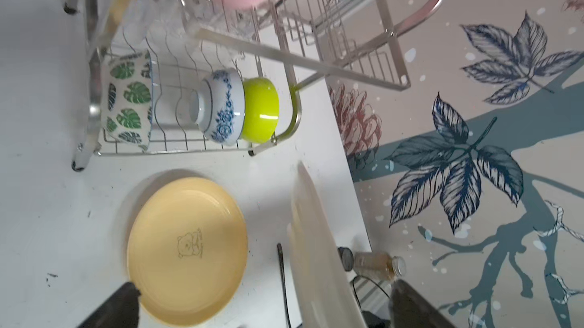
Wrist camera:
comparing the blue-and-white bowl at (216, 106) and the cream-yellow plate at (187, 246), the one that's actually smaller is the blue-and-white bowl.
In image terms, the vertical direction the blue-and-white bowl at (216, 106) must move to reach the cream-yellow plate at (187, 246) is down.
